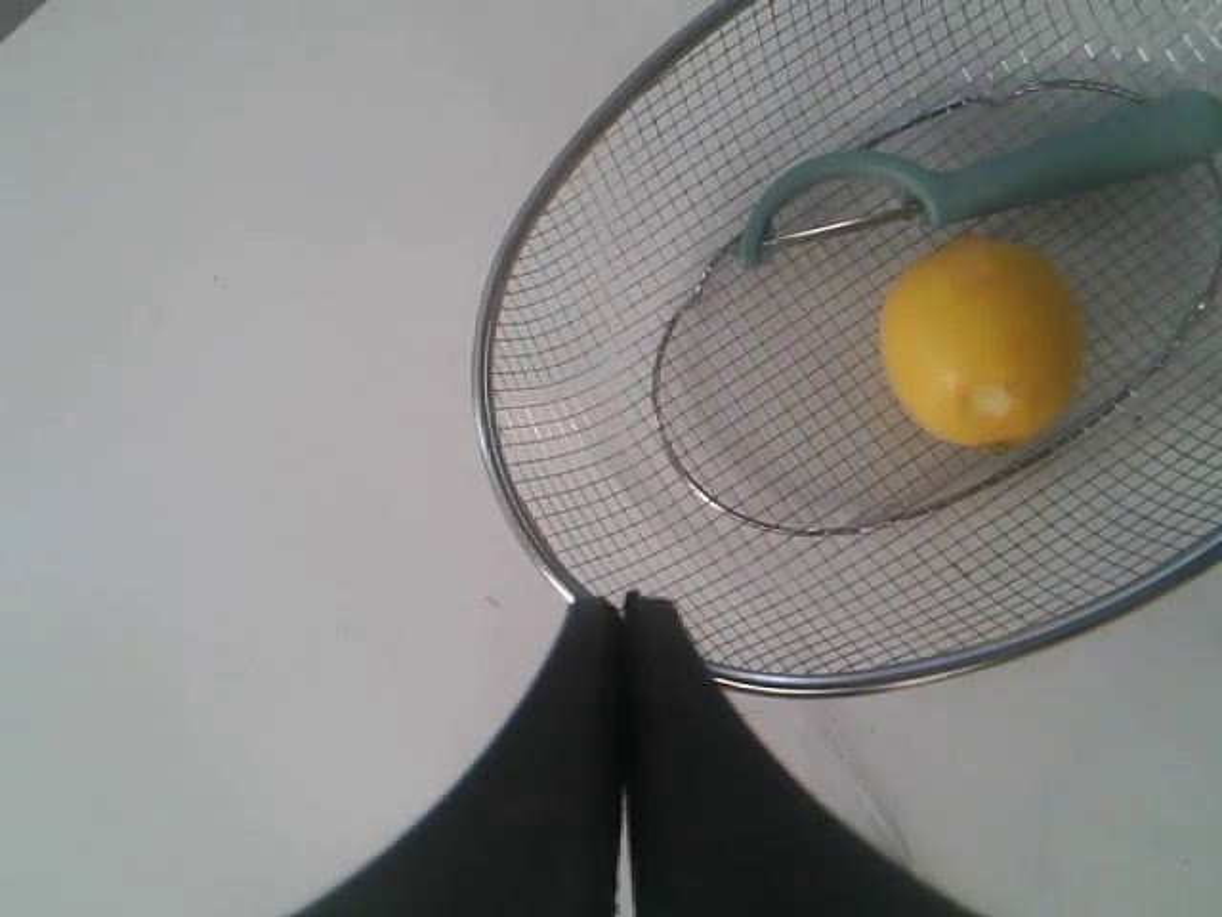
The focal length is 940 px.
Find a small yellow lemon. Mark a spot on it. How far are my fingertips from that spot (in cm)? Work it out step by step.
Where the fingertips would meet: at (621, 667), depth: about 12.0 cm
Small yellow lemon: at (982, 325), depth: about 26.8 cm
Forward = object depth - fingertip depth = 26.8 - 12.0 = 14.8 cm
Right of the fingertips: about 10.4 cm
Down from the fingertips: about -5.8 cm
Total distance = sqrt(forward^2 + right^2 + down^2) = sqrt(14.8^2 + 10.4^2 + (-5.8)^2) = 19.0 cm
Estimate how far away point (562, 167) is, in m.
0.29
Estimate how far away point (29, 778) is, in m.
0.35
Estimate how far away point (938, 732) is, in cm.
30.9
